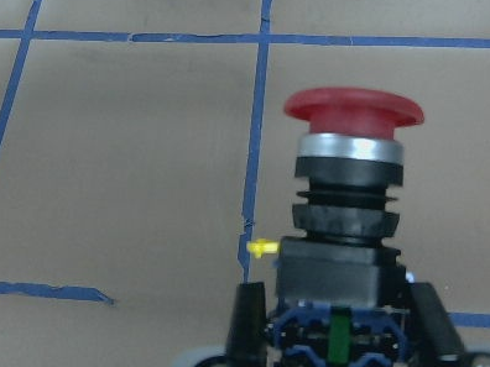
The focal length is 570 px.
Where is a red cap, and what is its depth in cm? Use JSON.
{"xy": [344, 110], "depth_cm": 14.3}
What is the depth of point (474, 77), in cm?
52.8
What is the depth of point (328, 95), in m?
0.143
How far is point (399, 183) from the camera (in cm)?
14.3
